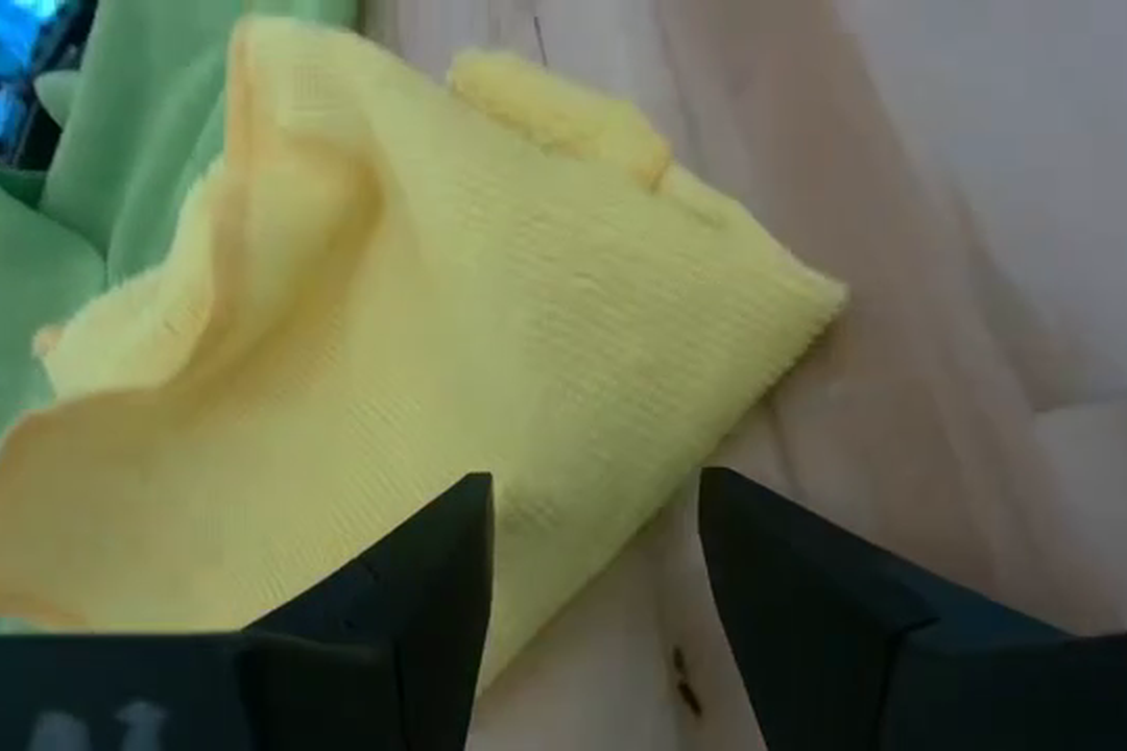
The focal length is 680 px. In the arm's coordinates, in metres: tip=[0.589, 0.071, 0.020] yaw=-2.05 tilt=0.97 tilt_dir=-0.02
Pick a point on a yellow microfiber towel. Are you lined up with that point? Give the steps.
Yellow microfiber towel: at (462, 293)
Spot straight below the gripper: (597, 503)
Offset right in the image ≈ -0.015 m
Offset up in the image ≈ 0.037 m
Image right, in the arm's axes = (cos(yaw), sin(yaw)) = (cos(-2.05), sin(-2.05)) = (-0.461, -0.887)
Image up, in the arm's axes = (-sin(yaw), cos(yaw)) = (0.887, -0.461)
Move = offset right * image right + offset up * image up = -0.015 * (-0.461, -0.887) + 0.037 * (0.887, -0.461) = (0.040, -0.004) m
Target = tip + move = (0.589, 0.071) + (0.040, -0.004) = (0.629, 0.067) m
Distance to move = sqrt(0.040^2 + (-0.004)^2) = 0.040 m
Lined up (within 0.02 m)? 0.040 >= 0.02, so no
